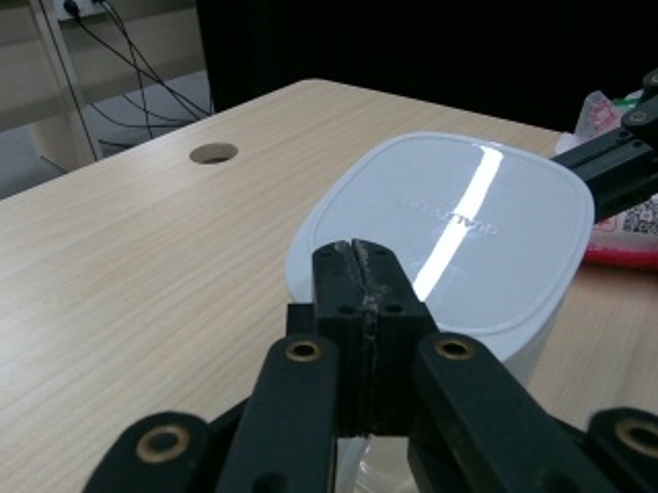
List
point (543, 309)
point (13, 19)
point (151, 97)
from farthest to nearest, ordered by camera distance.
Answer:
point (151, 97) → point (13, 19) → point (543, 309)

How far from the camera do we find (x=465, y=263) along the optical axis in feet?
0.397

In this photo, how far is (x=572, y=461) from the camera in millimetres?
50

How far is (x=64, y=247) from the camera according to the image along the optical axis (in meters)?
0.329

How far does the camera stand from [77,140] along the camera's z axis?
153.5cm

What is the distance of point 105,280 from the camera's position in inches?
11.74

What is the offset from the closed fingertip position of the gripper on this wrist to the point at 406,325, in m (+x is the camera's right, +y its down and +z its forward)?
(0.008, 0.007, -0.033)

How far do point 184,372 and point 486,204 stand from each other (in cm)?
18.0

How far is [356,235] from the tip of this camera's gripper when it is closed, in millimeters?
28

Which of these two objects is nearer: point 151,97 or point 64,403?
point 64,403

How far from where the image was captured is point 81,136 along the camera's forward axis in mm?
1530

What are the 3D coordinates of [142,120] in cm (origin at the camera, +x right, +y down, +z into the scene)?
(-80.1, -54.4, 189.0)

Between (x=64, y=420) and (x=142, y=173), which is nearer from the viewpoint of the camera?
(x=64, y=420)

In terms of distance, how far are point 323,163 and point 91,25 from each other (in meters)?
1.376

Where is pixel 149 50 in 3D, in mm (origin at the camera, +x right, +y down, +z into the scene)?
(-634, -692, 1544)

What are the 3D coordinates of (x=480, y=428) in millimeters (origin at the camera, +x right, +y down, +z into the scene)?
(18, 22, 55)

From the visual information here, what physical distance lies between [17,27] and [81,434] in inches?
60.30

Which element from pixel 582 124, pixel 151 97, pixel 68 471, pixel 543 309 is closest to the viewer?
pixel 543 309

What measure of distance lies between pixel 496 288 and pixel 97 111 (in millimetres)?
2012

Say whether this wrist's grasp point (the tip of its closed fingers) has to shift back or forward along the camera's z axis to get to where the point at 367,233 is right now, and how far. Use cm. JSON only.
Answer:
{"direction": "forward", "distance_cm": 2.6}

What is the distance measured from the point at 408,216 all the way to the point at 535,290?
0.047 meters

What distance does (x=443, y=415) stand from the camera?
62mm

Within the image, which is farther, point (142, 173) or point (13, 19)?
point (13, 19)

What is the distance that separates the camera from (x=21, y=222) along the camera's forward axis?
1.170 feet

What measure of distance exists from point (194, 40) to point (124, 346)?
1.652 metres

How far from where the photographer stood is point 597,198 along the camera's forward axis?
162 mm

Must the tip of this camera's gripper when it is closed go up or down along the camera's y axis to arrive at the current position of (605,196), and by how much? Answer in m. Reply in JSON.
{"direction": "up", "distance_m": 0.026}
